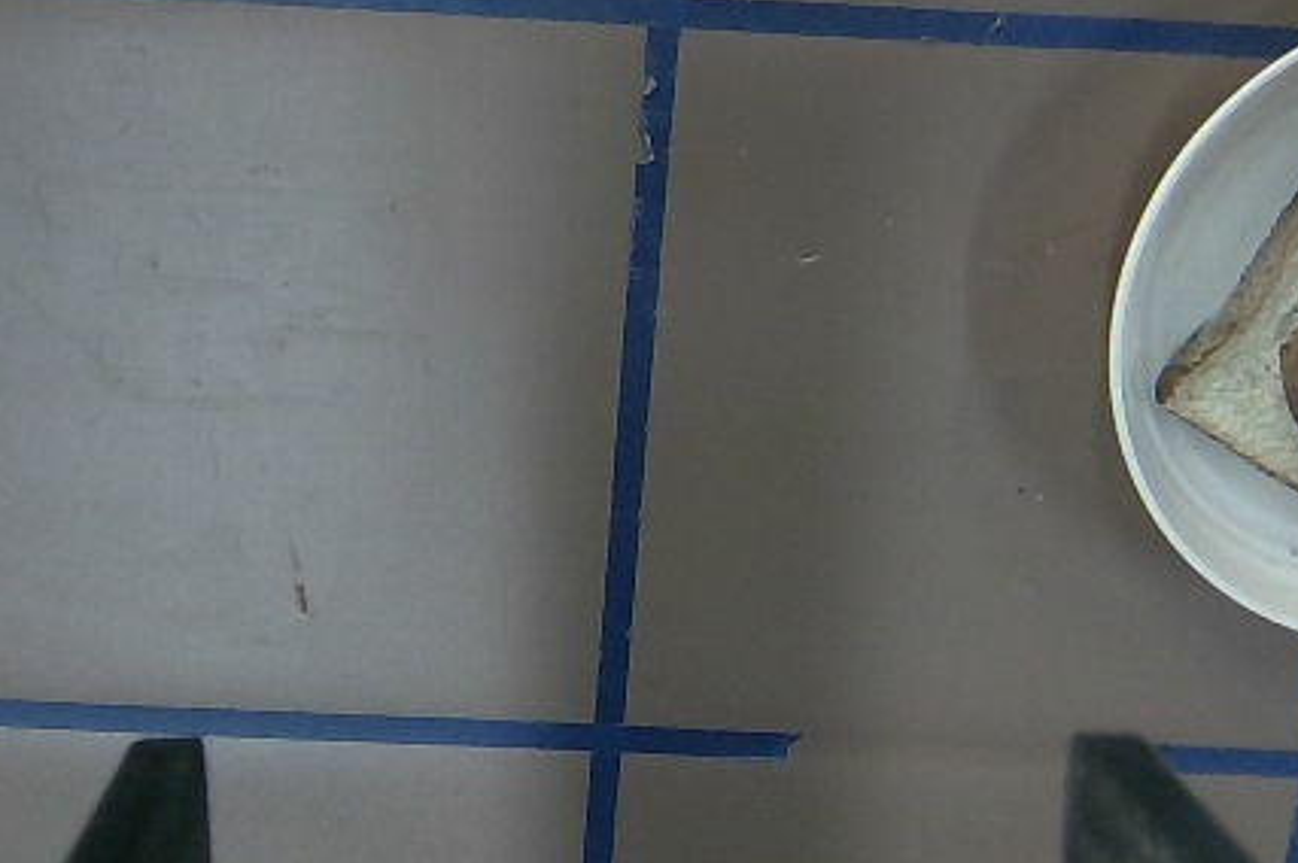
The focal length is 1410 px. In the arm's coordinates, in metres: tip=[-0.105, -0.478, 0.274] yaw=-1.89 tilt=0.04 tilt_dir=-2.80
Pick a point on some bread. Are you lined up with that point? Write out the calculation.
Bread: pixel (1220, 384)
Going straight down, the gripper lands at: (538, 318)
Gap right in the image ≈ 0.208 m
Gap up in the image ≈ -0.024 m
Image right, in the arm's axes = (cos(yaw), sin(yaw)) = (cos(-1.89), sin(-1.89)) = (-0.314, -0.949)
Image up, in the arm's axes = (-sin(yaw), cos(yaw)) = (0.949, -0.314)
Move = gap right · image right + gap up · image up = 0.208 · (-0.314, -0.949) + (-0.024) · (0.949, -0.314) = (-0.088, -0.190) m
Goal = tip + move = (-0.105, -0.478) + (-0.088, -0.190) = (-0.193, -0.668) m
Distance to move = √((-0.088)² + (-0.190)²) = 0.209 m
Lined up (within 0.02 m)? 0.209 ≥ 0.02, so no
